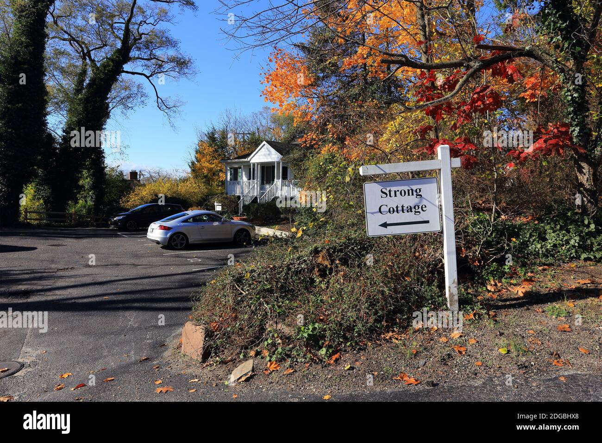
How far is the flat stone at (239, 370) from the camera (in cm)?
461.7
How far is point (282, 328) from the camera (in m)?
5.07
